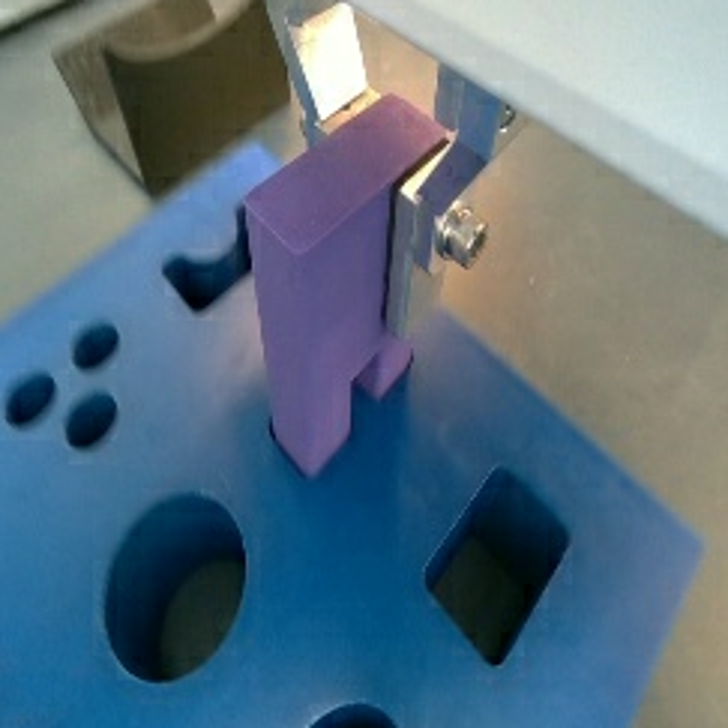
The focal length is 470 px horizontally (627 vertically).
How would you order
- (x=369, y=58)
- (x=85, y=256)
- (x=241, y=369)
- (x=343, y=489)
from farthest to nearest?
(x=369, y=58) → (x=85, y=256) → (x=241, y=369) → (x=343, y=489)

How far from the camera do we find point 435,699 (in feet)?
0.419

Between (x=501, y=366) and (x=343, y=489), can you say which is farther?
(x=501, y=366)

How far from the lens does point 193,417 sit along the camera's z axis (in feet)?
0.547

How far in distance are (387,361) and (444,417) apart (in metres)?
0.026

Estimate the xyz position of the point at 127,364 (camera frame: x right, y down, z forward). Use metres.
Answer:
(-0.091, 0.000, 0.177)

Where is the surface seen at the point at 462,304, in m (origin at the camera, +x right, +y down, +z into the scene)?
(0.054, -0.025, 0.260)

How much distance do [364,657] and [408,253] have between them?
8.6cm

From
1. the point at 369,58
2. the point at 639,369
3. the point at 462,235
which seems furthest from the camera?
the point at 369,58

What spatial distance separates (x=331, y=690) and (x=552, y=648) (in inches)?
2.51

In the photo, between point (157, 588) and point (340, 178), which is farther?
point (157, 588)

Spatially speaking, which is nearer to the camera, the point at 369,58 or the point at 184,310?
the point at 184,310

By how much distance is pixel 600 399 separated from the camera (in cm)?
23.3

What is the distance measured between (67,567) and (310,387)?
0.088m

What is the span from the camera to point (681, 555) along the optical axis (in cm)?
14.8

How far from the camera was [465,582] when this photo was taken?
18.8 cm

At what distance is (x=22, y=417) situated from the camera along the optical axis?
174 millimetres

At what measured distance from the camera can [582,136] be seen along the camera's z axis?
0.066 meters

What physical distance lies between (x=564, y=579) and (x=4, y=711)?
16.2cm

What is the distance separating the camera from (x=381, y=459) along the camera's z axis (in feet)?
0.527

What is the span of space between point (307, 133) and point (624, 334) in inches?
7.74

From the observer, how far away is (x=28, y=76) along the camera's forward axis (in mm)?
364

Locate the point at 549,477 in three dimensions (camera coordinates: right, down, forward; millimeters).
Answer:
(62, 29, 159)
